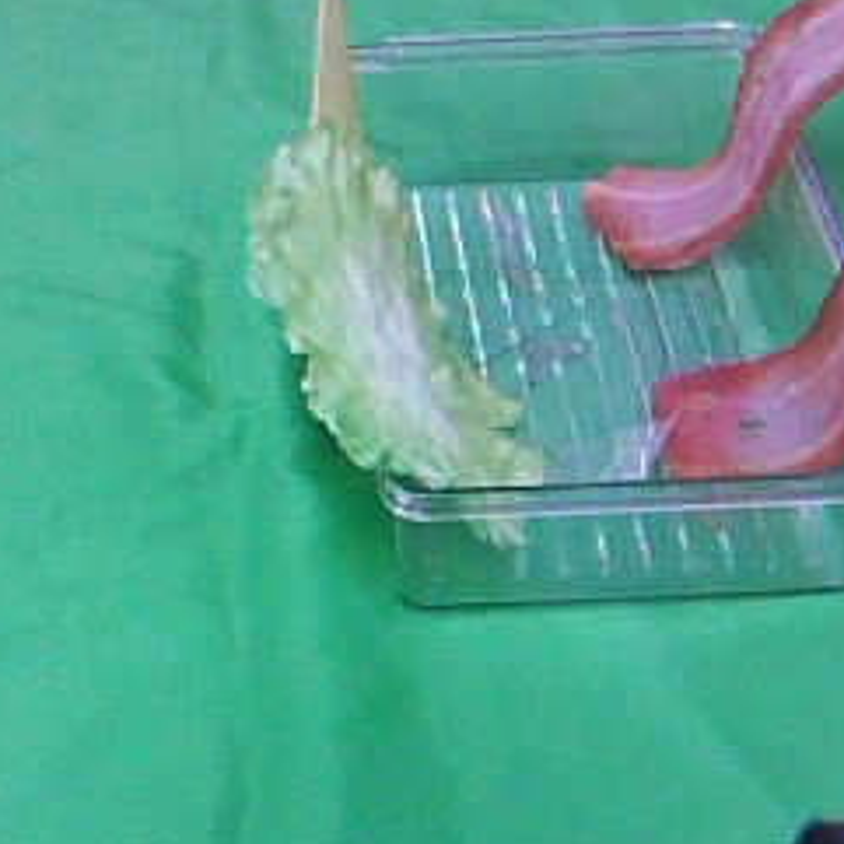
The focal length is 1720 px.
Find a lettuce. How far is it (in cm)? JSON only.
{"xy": [390, 386], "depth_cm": 42.4}
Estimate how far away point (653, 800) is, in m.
0.411
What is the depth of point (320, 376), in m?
0.407
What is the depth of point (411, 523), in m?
0.423
